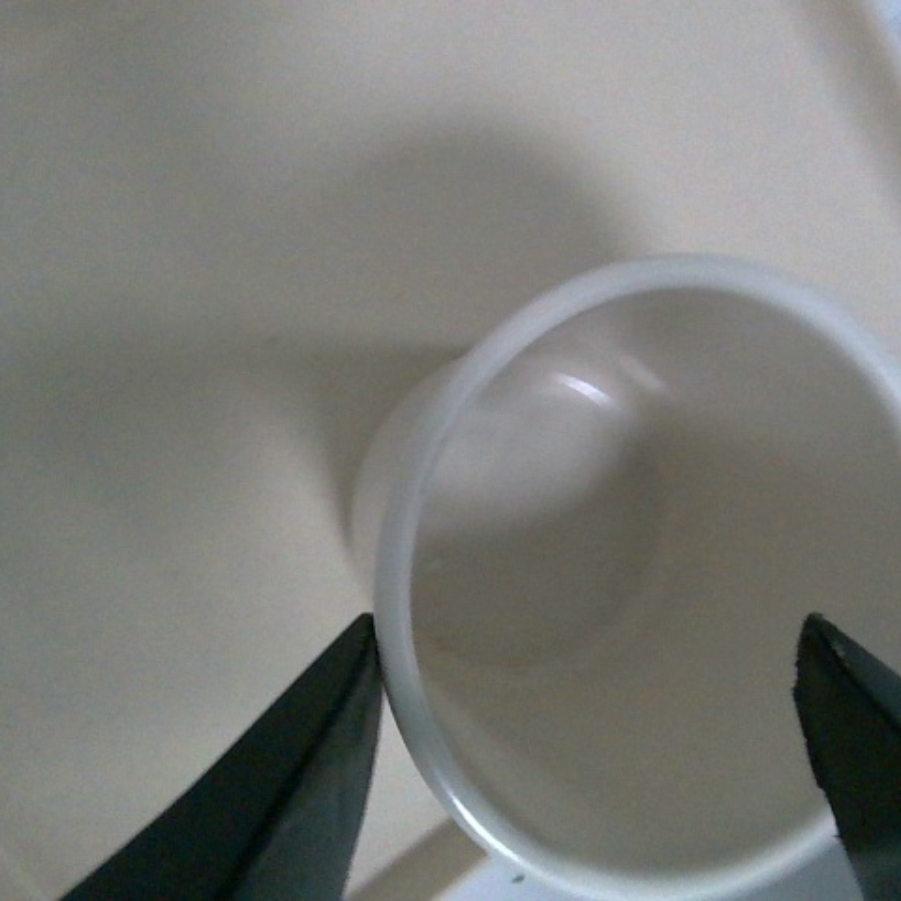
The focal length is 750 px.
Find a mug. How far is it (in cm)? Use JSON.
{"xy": [661, 582], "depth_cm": 18.5}
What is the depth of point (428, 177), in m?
0.175
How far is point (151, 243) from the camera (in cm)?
16.2
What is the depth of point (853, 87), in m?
0.197
